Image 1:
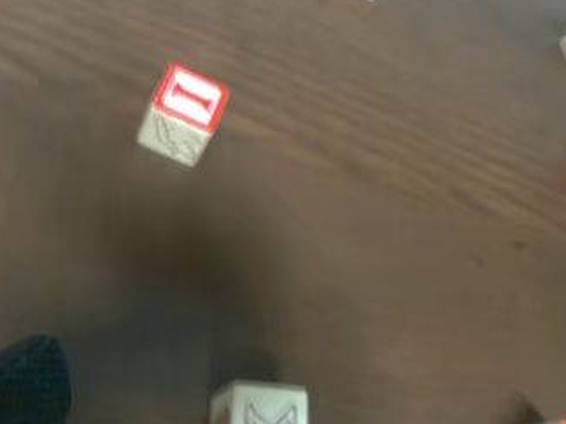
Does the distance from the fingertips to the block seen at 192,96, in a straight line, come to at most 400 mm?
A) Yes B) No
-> A
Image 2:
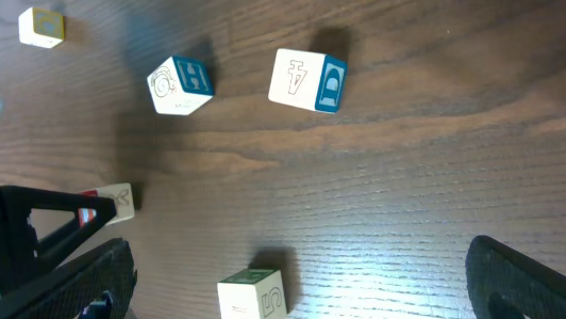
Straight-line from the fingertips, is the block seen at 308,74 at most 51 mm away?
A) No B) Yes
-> A
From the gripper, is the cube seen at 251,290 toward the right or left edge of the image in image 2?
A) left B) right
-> A
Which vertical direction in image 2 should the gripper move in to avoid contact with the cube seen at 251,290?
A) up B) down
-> A
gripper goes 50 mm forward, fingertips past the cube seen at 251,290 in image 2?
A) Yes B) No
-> B
